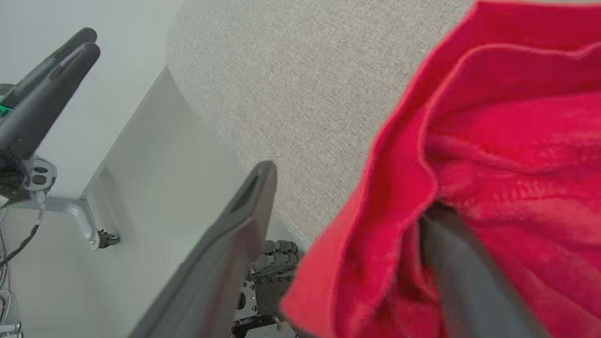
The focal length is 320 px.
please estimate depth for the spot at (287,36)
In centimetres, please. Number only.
26.7
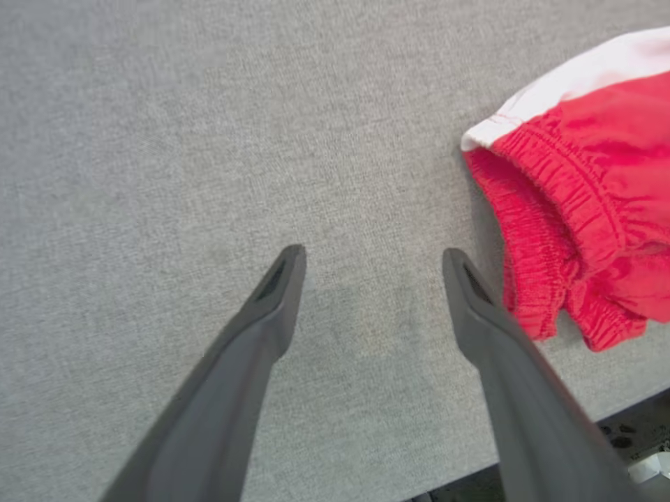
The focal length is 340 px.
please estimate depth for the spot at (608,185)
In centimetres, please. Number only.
11.4
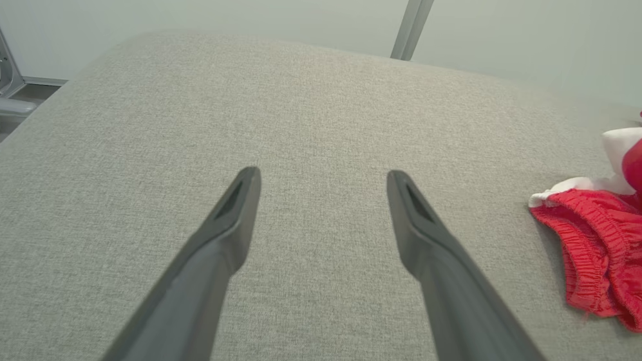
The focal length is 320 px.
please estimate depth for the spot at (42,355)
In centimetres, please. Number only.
16.4
